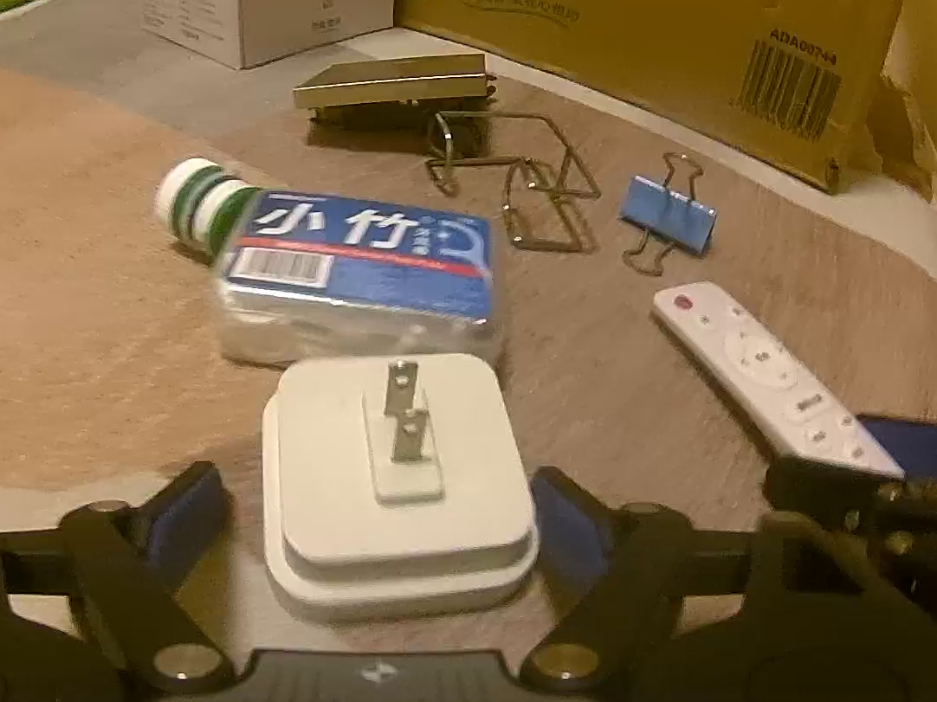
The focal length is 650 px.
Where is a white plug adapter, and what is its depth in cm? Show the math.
Position in the image: (397, 491)
Edges: (263, 493), (524, 477)
Size in pixels = sqrt((524 - 263)^2 + (493 - 477)^2) = 261 px
Actual size ≈ 5.7 cm
Depth = focal length * actual size / size in pixels = 650 * 5.7 / 261 = 14.2 cm
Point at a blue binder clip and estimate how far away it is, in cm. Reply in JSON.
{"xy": [652, 206], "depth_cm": 25.7}
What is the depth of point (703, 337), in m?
0.20
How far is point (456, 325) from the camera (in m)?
0.18
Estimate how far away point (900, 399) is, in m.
0.20
